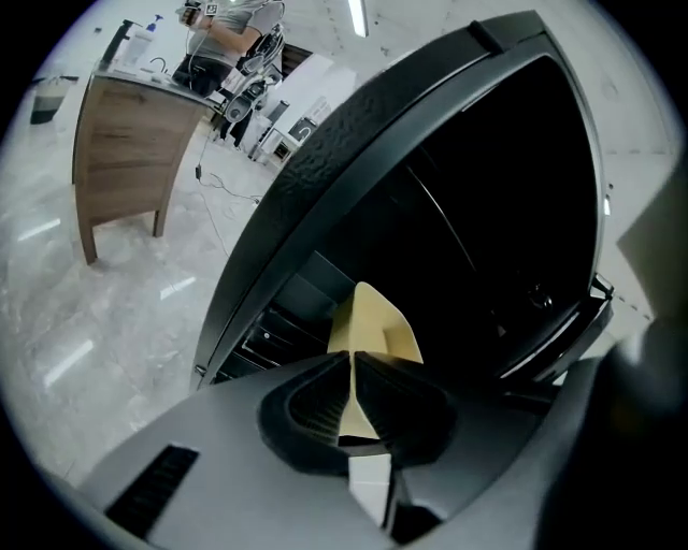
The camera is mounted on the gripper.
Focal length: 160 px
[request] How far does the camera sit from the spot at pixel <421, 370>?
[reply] approximately 7.4 centimeters
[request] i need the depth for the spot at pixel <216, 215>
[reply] approximately 107.1 centimeters
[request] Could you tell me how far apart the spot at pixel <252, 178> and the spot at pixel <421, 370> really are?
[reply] approximately 277.6 centimeters
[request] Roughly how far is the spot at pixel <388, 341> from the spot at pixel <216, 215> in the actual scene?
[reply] approximately 152.3 centimeters
